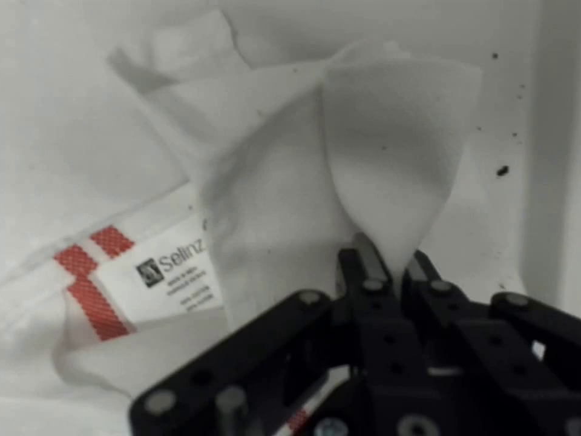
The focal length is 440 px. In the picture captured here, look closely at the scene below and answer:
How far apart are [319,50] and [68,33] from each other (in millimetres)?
100

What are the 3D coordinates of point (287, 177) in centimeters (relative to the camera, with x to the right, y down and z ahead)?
(-0.1, -1.6, 17.6)

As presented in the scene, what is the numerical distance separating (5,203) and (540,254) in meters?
0.240

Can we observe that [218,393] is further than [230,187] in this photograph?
No

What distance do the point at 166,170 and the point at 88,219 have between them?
1.43 inches

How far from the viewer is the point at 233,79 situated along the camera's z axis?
0.180 m

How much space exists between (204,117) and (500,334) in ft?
0.430

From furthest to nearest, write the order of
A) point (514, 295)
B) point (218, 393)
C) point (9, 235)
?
point (9, 235) → point (514, 295) → point (218, 393)

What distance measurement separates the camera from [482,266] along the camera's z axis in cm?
21.9

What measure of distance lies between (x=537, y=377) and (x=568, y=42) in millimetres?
195

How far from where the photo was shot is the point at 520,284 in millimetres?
224

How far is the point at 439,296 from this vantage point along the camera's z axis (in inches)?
4.97

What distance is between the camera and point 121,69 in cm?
17.7

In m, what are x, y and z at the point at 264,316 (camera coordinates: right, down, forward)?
(-0.007, 0.025, 0.112)

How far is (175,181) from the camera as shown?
0.606 feet

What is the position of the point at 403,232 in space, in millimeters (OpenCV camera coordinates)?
(40, 5, 156)

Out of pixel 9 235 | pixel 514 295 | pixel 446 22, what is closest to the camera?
pixel 514 295

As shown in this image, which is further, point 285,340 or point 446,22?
point 446,22

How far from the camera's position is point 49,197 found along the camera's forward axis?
0.577 ft

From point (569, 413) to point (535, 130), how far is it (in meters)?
0.179

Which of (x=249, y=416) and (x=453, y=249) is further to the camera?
(x=453, y=249)

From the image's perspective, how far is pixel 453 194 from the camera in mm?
212

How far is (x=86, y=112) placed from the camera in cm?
17.6
